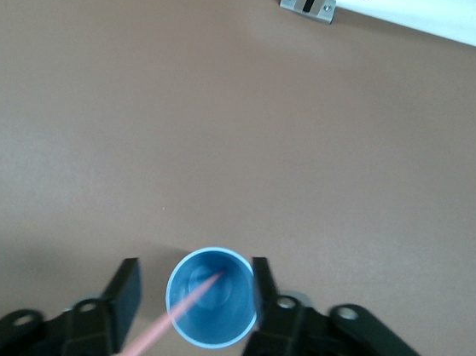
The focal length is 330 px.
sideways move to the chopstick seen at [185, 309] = 1.8 centimeters to the left.
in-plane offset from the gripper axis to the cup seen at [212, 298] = 0.8 centimeters to the right, 12.5 centimeters down.
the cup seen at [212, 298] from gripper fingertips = 22.6 centimeters.
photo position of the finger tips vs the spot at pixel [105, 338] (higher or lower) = Higher.
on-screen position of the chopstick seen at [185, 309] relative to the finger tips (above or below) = Below.
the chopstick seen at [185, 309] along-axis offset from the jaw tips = 13.7 centimeters.
